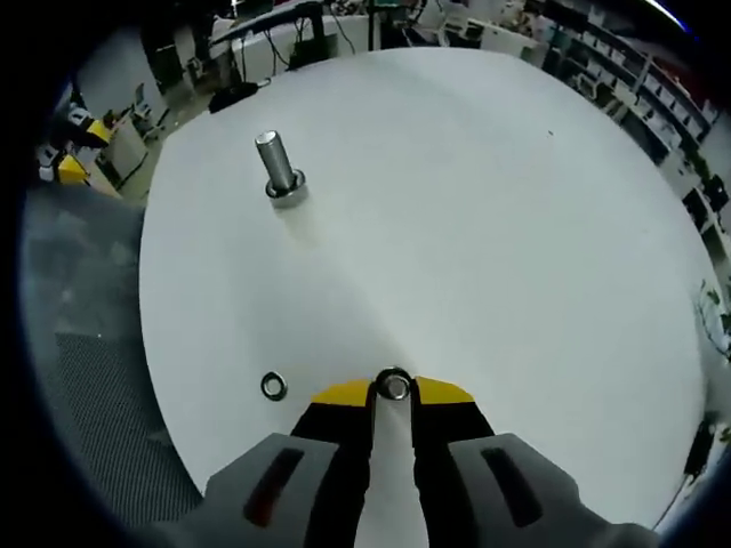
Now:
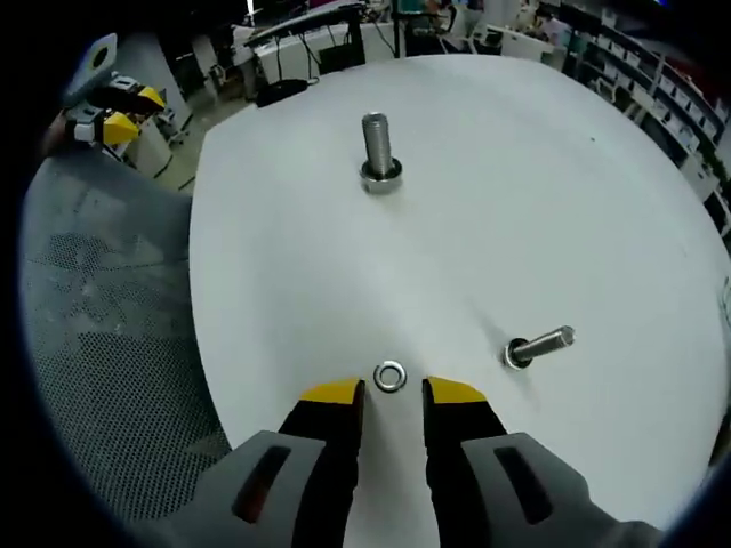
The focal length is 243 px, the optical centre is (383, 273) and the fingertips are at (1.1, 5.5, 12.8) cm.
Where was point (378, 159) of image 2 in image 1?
[278, 175]
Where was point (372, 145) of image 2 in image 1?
[270, 164]
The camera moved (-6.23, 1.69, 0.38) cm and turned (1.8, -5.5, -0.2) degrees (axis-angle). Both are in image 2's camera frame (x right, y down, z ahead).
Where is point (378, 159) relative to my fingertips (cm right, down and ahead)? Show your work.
Same point in image 1: (278, 175)
Lens distortion: too large to triangulate
Depth ≈ 17.5 cm
Right of the camera ≈ -0.4 cm
Down from the camera ≈ -9.0 cm
From the fingertips = (right, down, depth) − fingertips = (-0.4, -9.0, 17.5) − (1.1, 5.5, 12.8) = (-1.5, -14.5, 4.7) cm
Is that point where the fingertips would close? no
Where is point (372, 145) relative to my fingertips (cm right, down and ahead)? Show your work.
Same point in image 1: (270, 164)
Lens distortion: too large to triangulate
Depth ≈ 16.4 cm
Right of the camera ≈ -0.8 cm
Down from the camera ≈ -9.6 cm
From the fingertips = (right, down, depth) − fingertips = (-0.8, -9.6, 16.4) − (1.1, 5.5, 12.8) = (-1.9, -15.1, 3.6) cm
Is that point where the fingertips would close? no
